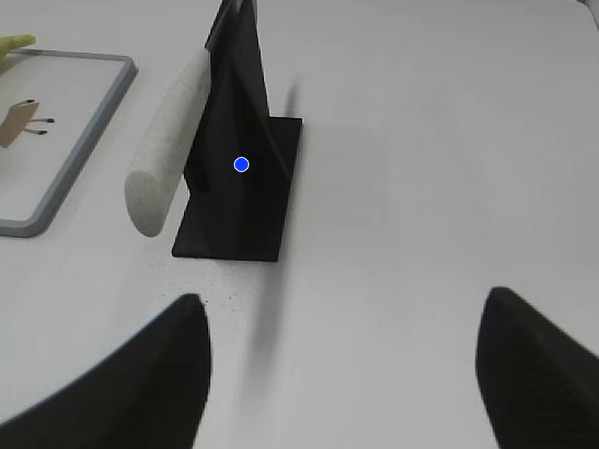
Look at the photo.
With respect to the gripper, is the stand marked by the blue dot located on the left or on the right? left
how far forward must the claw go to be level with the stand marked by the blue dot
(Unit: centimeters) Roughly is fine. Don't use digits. twenty-eight centimetres
